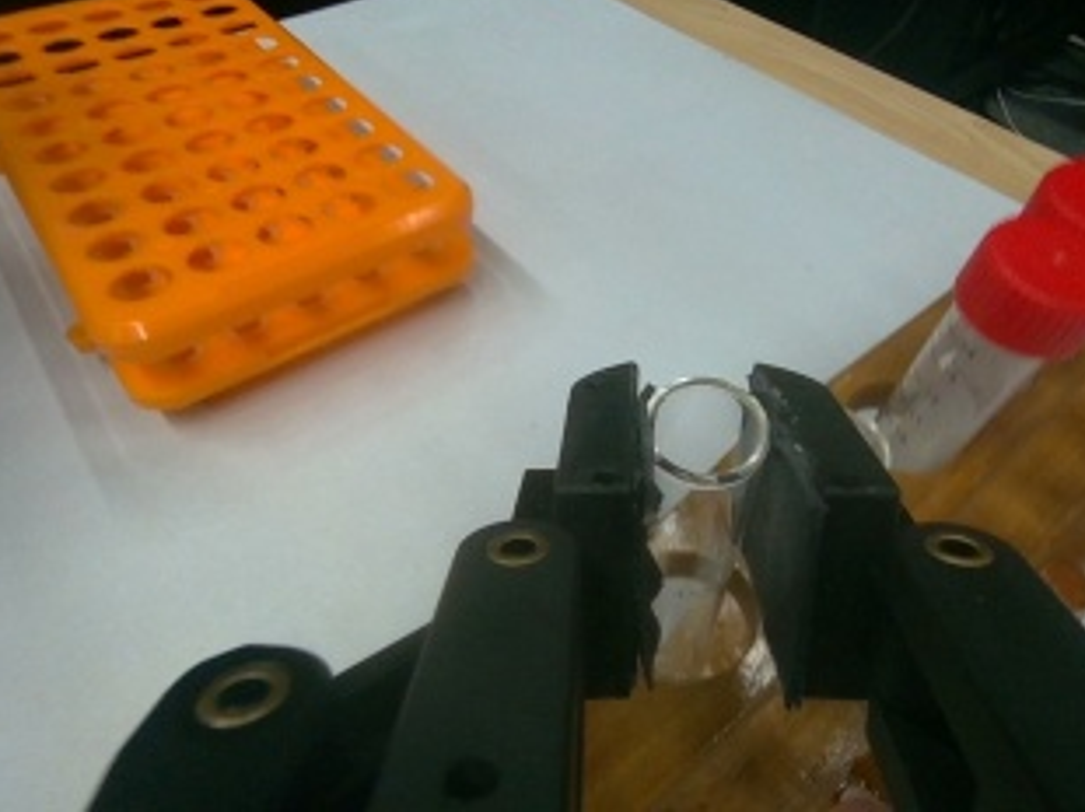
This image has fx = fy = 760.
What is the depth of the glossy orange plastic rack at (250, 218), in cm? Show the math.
Real size ≈ 12.5 cm
Edge pixels: (36, 233), (355, 88)
Size in pixels = √((355 - 36)² + (233 - 88)²) = 350 px
Distance = focal length · real size / size in pixels = 760 · 12.5 / 350 = 27.1 cm
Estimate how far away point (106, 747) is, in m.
0.18
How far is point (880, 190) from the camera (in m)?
0.35
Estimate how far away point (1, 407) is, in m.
0.25
